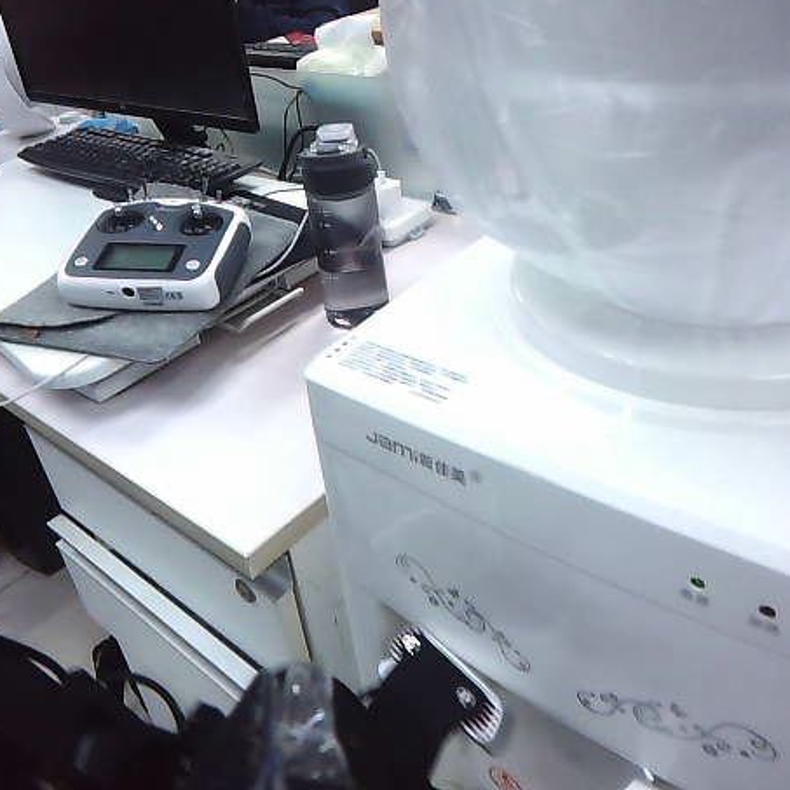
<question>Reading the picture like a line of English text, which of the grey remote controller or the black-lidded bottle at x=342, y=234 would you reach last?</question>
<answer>The black-lidded bottle</answer>
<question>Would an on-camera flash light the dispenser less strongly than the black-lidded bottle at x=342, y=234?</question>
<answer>No</answer>
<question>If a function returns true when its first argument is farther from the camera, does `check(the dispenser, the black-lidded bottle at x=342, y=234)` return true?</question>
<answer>No</answer>
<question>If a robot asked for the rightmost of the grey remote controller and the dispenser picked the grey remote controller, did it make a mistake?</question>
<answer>Yes</answer>
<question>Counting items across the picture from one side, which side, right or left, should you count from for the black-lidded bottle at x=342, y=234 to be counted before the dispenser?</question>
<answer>Left</answer>
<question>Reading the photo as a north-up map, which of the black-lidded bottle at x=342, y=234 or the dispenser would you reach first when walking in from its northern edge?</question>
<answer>The black-lidded bottle</answer>
